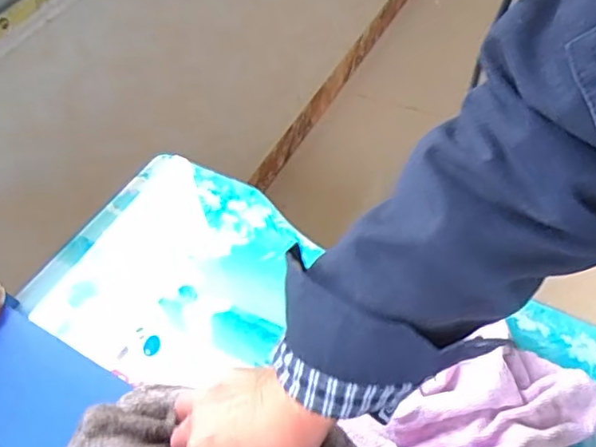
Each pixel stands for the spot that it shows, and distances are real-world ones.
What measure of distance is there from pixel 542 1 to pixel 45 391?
48.2 centimetres

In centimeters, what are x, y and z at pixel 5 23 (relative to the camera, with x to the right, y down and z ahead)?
(-38.1, -26.1, 72.5)

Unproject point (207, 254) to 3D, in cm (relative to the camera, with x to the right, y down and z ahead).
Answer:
(-11.8, 4.0, 73.3)

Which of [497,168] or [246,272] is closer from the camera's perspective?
[497,168]

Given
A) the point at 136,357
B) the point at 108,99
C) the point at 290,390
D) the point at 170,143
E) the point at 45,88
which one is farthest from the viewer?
the point at 170,143

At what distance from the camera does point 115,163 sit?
0.98m

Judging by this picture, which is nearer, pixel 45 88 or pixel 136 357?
pixel 136 357

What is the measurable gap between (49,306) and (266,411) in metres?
0.43

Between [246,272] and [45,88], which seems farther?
[45,88]

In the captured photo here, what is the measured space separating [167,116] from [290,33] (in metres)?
0.47

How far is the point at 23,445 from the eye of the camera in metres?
0.47

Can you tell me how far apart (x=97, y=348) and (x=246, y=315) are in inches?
6.77

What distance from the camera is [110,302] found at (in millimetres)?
687

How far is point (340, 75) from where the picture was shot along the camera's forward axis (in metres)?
1.83

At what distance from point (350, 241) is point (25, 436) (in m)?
0.34

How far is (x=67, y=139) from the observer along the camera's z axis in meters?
0.89

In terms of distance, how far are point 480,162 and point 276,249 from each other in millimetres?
431

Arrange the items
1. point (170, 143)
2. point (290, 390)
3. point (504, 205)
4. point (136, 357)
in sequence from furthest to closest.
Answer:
1. point (170, 143)
2. point (136, 357)
3. point (290, 390)
4. point (504, 205)

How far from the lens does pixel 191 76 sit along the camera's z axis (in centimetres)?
110.3

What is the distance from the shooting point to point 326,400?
1.084ft

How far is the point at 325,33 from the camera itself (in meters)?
1.64

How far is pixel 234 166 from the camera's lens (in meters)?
1.29

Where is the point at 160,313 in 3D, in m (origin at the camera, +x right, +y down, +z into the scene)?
(-0.164, 0.107, 0.678)
